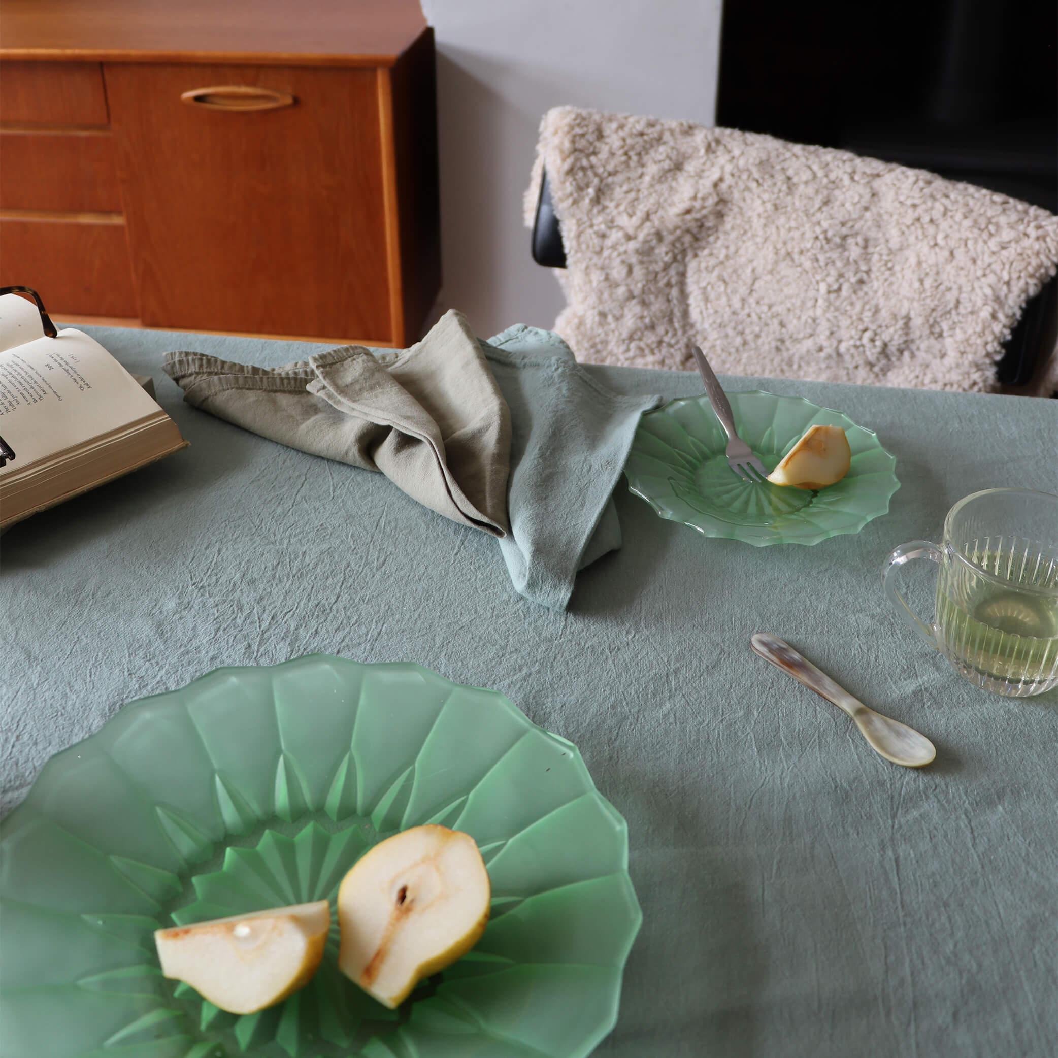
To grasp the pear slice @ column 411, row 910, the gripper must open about 6.2cm.
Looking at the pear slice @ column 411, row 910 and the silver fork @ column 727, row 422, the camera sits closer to the pear slice.
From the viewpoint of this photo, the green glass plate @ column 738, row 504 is 92.9cm away.
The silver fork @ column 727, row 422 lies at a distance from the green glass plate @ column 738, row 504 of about 7.3cm.
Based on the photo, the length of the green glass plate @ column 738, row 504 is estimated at 16.6cm.
